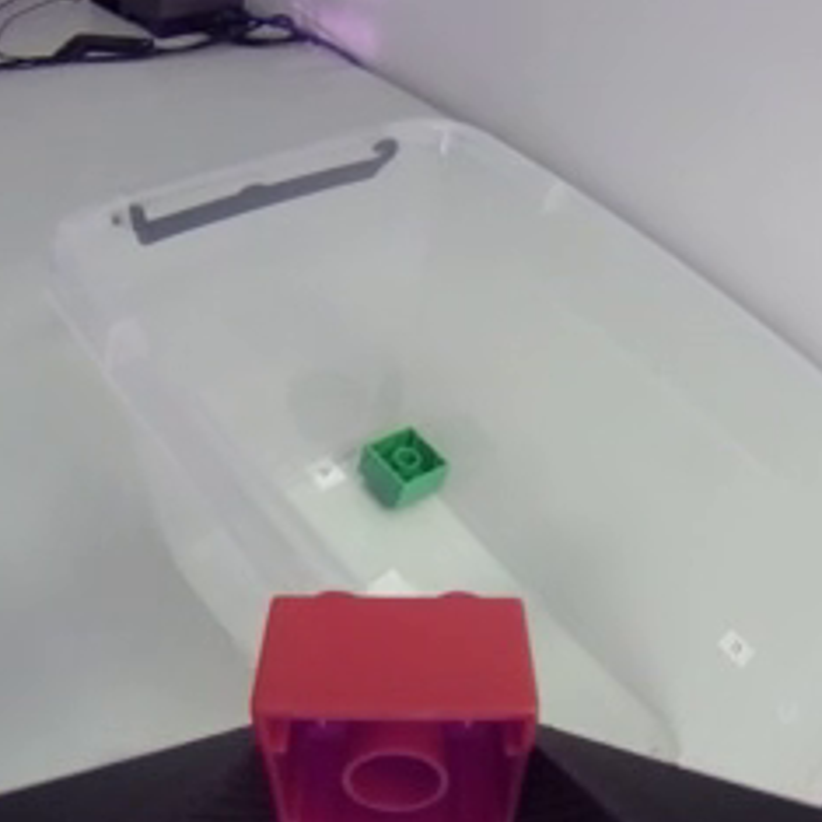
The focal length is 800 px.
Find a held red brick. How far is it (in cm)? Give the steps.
Position in the image: (393, 718)
Edges: (253, 724), (533, 724)
Apparent size = 533 − 253 = 280 px
True size ≈ 3.4 cm
Depth = focal length × true size / apparent size = 800 × 3.4 / 280 = 9.7 cm
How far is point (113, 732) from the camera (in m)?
0.313
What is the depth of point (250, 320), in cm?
31.5
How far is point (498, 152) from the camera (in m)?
0.300
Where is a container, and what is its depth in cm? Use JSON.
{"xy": [236, 201], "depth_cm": 27.3}
